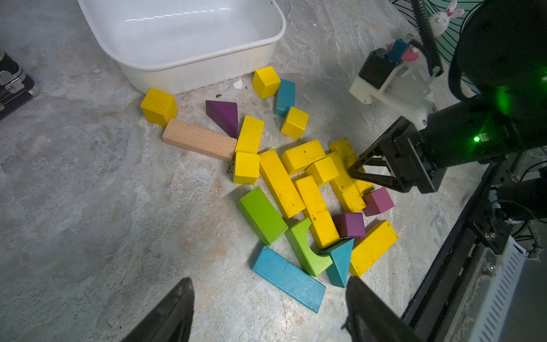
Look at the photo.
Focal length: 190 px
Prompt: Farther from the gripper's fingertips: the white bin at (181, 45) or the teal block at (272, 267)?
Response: the white bin

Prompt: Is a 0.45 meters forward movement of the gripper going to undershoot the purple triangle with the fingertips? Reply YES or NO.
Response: NO

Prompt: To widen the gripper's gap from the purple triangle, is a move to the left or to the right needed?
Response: right

